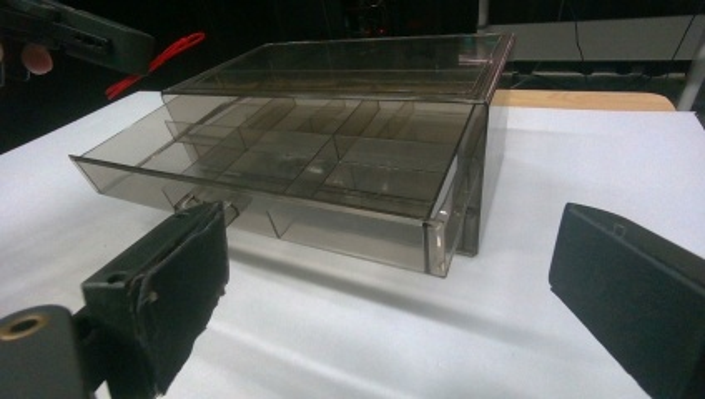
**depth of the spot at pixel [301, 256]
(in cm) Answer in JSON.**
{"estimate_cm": 25.6}

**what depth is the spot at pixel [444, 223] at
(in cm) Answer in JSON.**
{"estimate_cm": 12.8}

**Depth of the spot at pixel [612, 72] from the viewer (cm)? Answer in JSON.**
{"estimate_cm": 179.4}

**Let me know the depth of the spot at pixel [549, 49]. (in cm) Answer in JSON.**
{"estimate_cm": 148.8}

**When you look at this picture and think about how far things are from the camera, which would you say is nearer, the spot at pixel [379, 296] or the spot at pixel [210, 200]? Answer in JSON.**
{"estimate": "spot at pixel [210, 200]"}

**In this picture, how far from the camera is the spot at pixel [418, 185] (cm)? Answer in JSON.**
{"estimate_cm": 21.6}

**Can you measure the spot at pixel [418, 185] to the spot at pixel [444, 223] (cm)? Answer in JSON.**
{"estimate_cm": 9.1}

